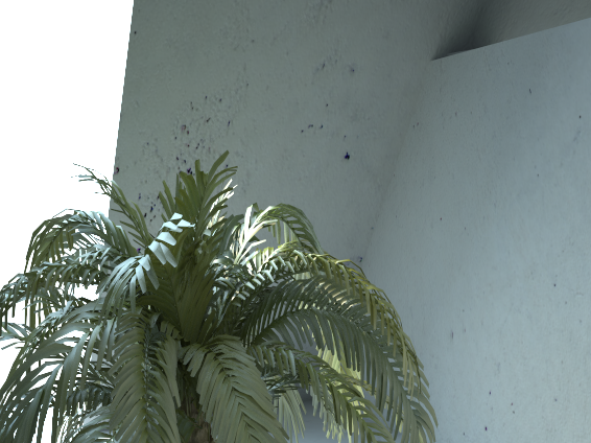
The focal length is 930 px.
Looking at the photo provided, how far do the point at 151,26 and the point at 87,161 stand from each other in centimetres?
69

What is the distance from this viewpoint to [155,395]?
1539 millimetres

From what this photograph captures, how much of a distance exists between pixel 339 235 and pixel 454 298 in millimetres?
560

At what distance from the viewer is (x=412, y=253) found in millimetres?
3027

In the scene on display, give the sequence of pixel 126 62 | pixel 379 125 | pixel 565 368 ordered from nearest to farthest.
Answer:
pixel 565 368 < pixel 126 62 < pixel 379 125

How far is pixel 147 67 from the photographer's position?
257 cm

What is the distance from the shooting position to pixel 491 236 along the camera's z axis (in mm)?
2628

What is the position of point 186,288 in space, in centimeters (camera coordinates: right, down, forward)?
(-21, 13, 184)

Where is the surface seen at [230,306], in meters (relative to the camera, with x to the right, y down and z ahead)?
(-0.13, 0.17, 1.89)

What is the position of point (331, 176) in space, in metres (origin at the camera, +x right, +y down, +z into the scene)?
(0.12, -0.15, 3.04)

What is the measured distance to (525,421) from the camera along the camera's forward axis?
2502mm

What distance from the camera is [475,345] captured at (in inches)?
107

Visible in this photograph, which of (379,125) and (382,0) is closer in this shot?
(382,0)

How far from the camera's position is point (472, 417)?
2738 millimetres

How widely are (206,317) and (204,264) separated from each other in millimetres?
139

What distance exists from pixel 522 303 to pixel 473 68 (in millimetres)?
701

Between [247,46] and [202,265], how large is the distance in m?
0.95

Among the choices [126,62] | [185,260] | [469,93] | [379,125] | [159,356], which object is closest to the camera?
[159,356]

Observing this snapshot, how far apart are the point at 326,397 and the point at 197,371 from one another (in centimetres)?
25

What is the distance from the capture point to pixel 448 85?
281 centimetres

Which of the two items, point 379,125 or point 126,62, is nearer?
point 126,62

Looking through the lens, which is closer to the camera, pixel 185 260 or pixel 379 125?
pixel 185 260

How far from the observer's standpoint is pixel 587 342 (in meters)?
2.26
